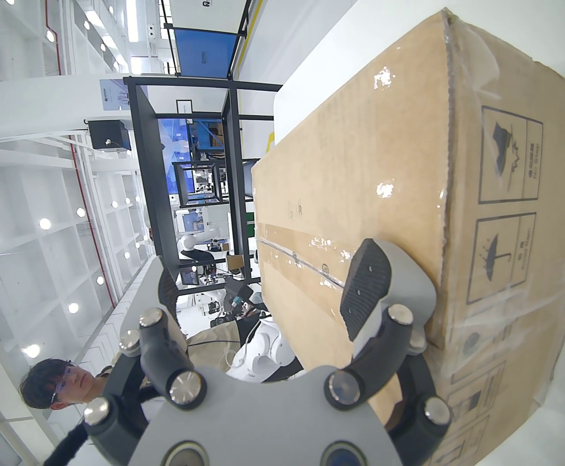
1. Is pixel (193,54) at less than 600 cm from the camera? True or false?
true
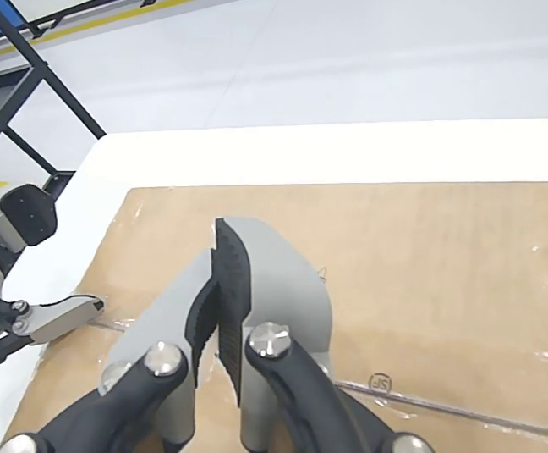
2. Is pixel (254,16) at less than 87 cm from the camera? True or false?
false
